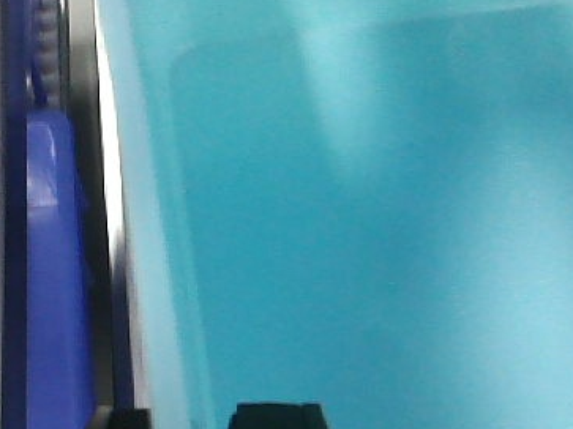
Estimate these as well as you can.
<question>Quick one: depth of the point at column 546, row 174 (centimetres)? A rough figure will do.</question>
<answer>22 cm</answer>
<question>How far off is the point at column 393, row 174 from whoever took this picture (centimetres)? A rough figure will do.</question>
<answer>21 cm</answer>
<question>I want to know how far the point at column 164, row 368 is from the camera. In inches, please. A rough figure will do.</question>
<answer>4 in</answer>
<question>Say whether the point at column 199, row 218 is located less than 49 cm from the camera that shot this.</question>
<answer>yes</answer>
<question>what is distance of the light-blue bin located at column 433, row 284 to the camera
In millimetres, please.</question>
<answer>209 mm</answer>
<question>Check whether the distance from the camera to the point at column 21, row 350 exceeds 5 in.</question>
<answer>yes</answer>
